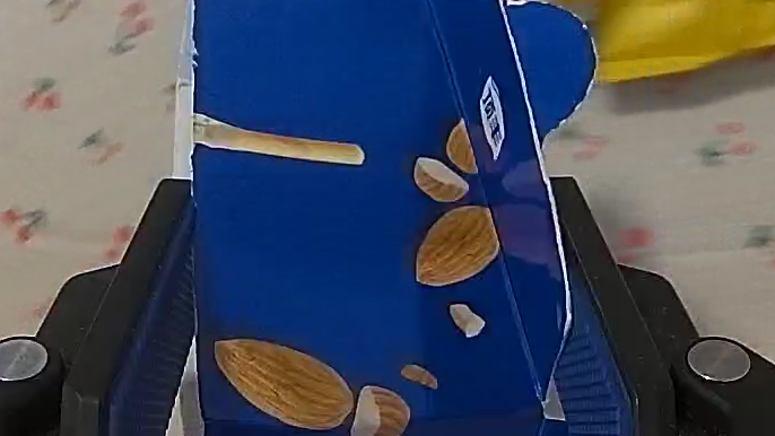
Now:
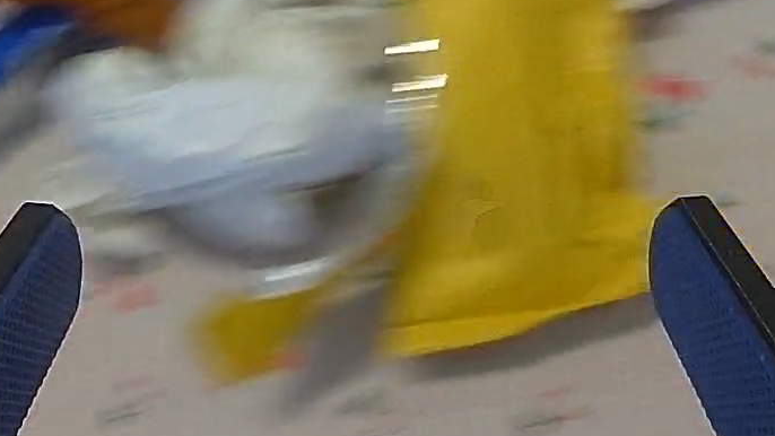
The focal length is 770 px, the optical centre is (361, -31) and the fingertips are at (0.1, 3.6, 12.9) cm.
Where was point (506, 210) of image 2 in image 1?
out of view
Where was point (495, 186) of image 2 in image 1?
out of view
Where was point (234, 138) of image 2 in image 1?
out of view
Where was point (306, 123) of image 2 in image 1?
out of view
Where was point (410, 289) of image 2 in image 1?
[611, 28]
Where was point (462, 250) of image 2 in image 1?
out of view
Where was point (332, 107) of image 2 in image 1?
out of view
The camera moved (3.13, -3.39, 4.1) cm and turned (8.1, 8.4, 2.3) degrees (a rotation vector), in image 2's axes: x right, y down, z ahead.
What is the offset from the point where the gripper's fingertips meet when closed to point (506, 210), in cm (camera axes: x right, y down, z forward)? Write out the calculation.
Match in image 1: out of view, so can't triangulate
Estimated depth ≈ 16.2 cm
Right of the camera ≈ 3.2 cm
Down from the camera ≈ 5.3 cm
Offset = (right, down, depth) - fingertips = (3.2, 5.3, 16.2) - (0.1, 3.6, 12.9) = (3.1, 1.7, 3.3) cm
If I closed now, would that point be between the fingertips? no
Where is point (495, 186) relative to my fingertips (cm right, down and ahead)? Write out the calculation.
Match in image 1: out of view, so can't triangulate
Estimated depth ≈ 16.4 cm
Right of the camera ≈ 3.0 cm
Down from the camera ≈ 4.8 cm
Offset = (right, down, depth) - fingertips = (3.0, 4.8, 16.4) - (0.1, 3.6, 12.9) = (2.9, 1.2, 3.5) cm
If I closed now, would that point be between the fingertips? no
